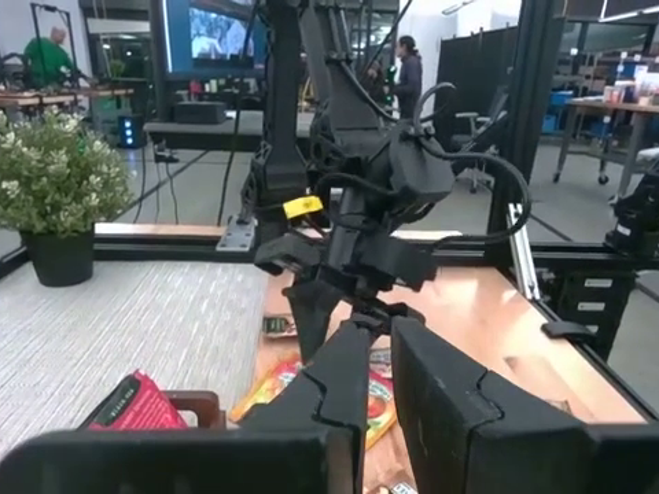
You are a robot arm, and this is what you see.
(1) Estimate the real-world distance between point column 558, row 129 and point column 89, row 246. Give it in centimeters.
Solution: approx 535.1 centimeters
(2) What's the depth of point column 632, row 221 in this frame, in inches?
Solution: 27.6 inches.
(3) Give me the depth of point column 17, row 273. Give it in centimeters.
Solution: Somewhere near 61.4 centimeters.
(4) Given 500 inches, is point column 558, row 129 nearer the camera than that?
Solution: Yes.
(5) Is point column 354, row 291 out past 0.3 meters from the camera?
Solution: Yes.
